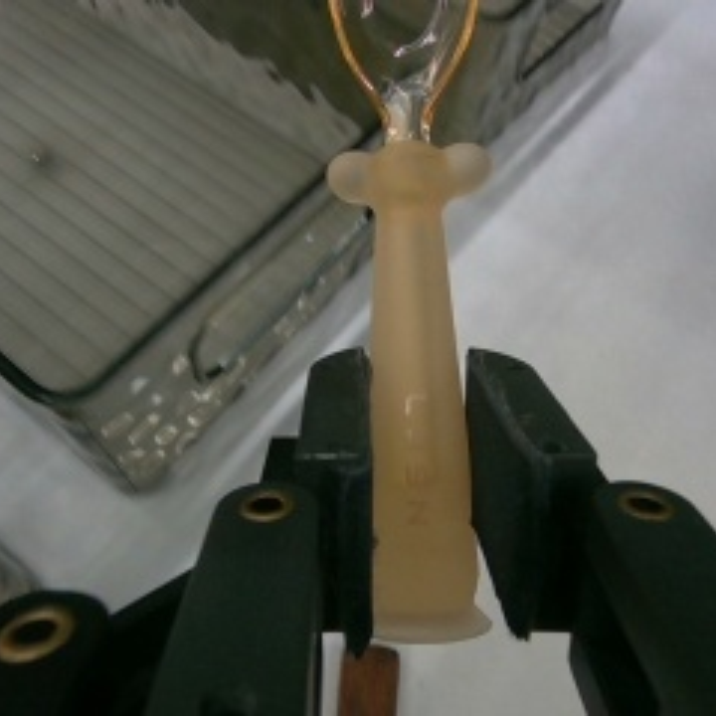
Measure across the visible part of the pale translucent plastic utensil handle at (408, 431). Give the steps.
Physical size: about 6.7 cm
Edge pixels: (408, 141), (408, 639)
Size in the image = 639 - 141 = 498 px
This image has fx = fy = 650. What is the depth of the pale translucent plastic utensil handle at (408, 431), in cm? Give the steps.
Depth = focal length * physical size / size in the image = 650 * 6.7 / 498 = 8.7 cm
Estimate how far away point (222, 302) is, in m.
0.162
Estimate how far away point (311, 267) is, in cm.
20.3
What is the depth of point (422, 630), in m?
0.081
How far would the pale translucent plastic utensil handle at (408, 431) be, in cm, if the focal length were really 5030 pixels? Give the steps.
Depth = focal length * physical size / size in the image = 5030 * 6.7 / 498 = 67.7 cm
